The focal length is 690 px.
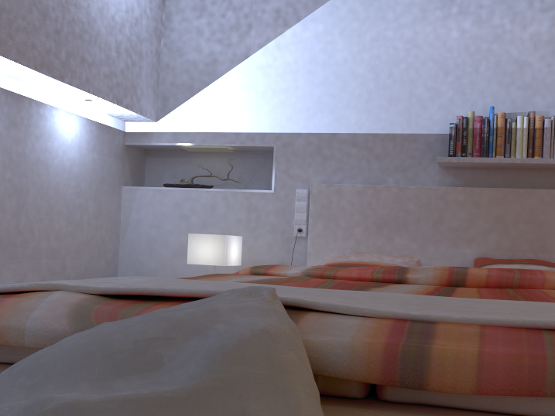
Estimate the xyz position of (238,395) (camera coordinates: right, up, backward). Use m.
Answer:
(-0.05, -0.24, -0.88)

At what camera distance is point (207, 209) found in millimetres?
4345

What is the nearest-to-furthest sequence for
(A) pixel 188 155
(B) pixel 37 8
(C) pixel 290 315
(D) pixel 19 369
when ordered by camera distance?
(D) pixel 19 369, (C) pixel 290 315, (B) pixel 37 8, (A) pixel 188 155

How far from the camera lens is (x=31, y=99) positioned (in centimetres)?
361

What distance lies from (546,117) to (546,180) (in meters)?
0.35

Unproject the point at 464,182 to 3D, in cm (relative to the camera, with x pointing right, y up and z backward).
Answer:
(108, 15, -391)

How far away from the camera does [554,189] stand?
12.1 ft

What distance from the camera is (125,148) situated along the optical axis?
14.9 ft

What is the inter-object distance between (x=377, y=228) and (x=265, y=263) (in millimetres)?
739

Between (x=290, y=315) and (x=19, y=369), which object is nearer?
(x=19, y=369)

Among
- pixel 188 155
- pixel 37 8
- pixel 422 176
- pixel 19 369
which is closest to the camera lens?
pixel 19 369

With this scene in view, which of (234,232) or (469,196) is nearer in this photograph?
(469,196)

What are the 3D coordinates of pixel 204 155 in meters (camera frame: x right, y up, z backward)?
(-0.49, 0.36, -4.70)

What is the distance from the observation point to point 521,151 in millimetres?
3650

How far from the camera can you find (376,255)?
12.8ft

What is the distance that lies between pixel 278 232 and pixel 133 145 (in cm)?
120

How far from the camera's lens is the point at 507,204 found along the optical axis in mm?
3738

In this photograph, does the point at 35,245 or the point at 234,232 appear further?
the point at 234,232

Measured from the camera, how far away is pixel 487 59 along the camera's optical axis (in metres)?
3.92

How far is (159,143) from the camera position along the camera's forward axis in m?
4.47

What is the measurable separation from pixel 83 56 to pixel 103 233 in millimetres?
1149

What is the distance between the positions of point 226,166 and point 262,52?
0.80m

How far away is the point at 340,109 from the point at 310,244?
32.9 inches
